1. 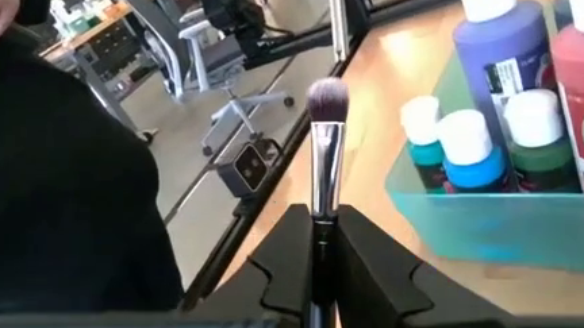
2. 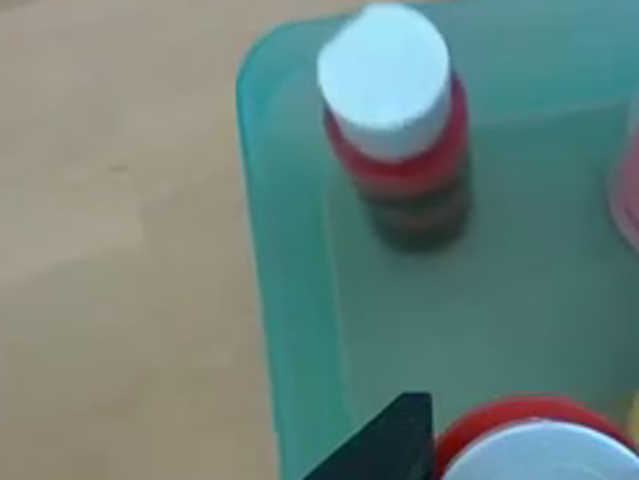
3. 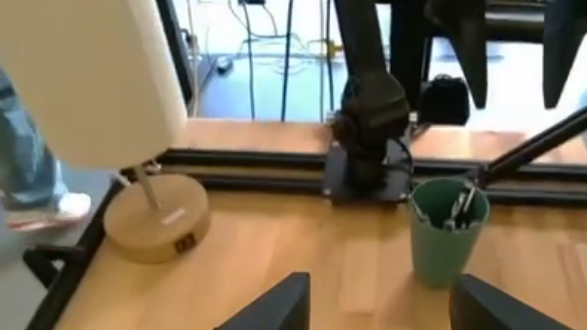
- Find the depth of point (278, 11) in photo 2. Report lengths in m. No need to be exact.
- 0.3 meters
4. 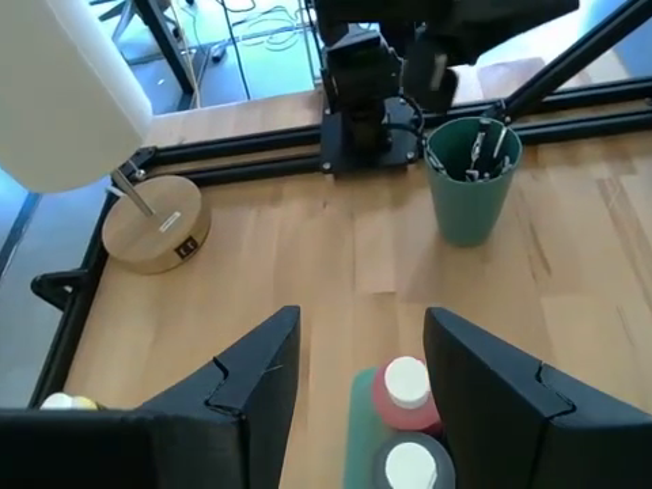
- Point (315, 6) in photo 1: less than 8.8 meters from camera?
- Yes
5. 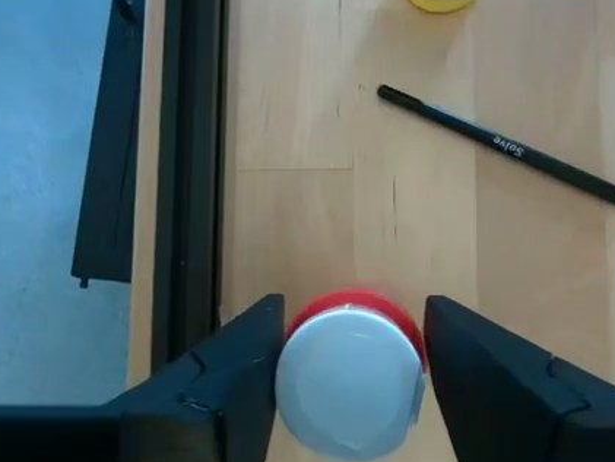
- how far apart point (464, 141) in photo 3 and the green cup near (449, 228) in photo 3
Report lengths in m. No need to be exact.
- 0.3 meters
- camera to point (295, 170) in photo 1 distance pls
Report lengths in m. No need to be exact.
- 0.5 meters
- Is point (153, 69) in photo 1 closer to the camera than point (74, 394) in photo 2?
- No
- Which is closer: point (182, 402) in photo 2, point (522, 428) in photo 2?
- Point (522, 428) in photo 2
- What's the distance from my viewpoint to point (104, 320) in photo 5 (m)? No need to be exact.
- 1.1 meters
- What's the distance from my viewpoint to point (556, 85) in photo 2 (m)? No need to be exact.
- 0.3 meters
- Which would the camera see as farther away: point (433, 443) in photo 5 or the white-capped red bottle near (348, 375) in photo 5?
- Point (433, 443) in photo 5
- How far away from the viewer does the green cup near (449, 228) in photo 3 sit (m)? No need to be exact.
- 0.5 meters
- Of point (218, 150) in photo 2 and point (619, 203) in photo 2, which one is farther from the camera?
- Point (218, 150) in photo 2
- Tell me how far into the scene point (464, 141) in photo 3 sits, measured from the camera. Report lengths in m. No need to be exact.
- 0.8 meters
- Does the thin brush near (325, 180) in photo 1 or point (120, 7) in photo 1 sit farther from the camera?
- Point (120, 7) in photo 1
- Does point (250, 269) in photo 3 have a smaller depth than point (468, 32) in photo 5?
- No
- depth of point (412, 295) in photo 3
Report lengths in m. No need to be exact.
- 0.6 meters
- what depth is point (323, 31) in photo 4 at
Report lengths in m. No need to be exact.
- 0.4 meters
